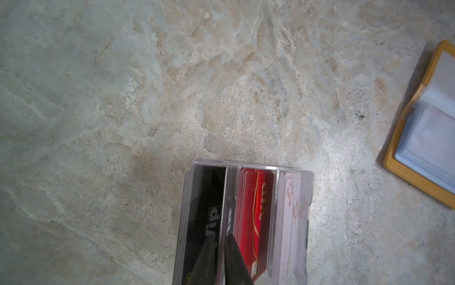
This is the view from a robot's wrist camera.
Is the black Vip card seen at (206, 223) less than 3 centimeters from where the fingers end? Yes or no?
Yes.
